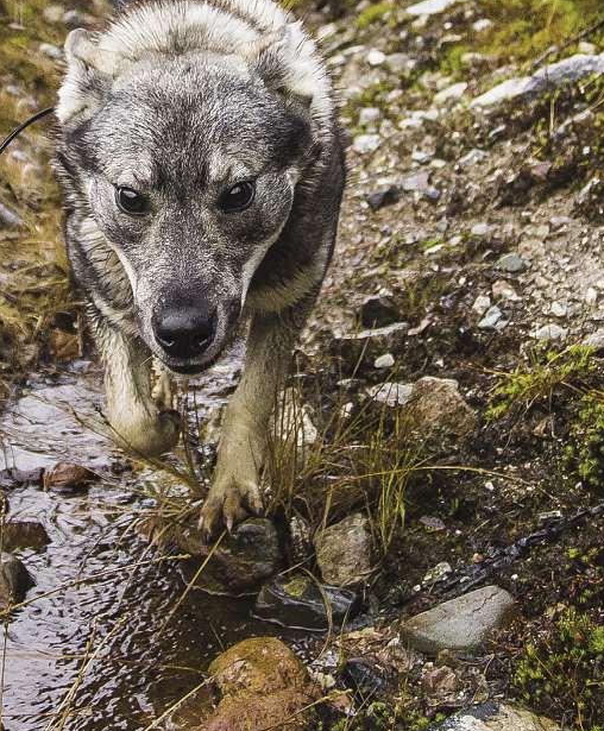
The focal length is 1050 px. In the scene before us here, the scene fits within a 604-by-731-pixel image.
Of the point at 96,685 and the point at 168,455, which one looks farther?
the point at 168,455

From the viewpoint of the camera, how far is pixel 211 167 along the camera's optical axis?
323 cm

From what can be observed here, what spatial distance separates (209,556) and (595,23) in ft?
10.0

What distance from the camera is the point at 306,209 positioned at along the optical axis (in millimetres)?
3753

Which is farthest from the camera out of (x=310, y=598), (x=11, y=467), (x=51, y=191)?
(x=51, y=191)

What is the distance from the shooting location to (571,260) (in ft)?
14.3

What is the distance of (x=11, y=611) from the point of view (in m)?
3.21

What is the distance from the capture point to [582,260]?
4306 millimetres

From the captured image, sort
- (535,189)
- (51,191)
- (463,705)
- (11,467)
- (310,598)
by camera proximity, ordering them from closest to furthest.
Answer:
(463,705) → (310,598) → (11,467) → (535,189) → (51,191)

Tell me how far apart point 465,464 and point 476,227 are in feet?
5.50

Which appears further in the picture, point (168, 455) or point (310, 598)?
point (168, 455)

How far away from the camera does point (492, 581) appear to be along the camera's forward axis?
3.10 meters

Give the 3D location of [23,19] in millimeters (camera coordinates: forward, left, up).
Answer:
(7696, 2101, 2612)

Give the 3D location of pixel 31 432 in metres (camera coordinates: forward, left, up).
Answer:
(4.29, 1.12, -0.28)

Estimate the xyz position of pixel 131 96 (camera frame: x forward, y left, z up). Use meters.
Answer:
(3.42, 0.57, 0.89)

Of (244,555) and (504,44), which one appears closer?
(244,555)

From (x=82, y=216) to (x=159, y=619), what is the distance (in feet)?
5.05

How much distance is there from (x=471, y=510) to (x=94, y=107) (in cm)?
185

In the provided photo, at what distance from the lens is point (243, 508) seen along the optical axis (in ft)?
11.9

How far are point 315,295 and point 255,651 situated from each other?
4.81 feet

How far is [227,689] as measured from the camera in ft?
9.42

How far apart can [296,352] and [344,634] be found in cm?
185

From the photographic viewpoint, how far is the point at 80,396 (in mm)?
4645
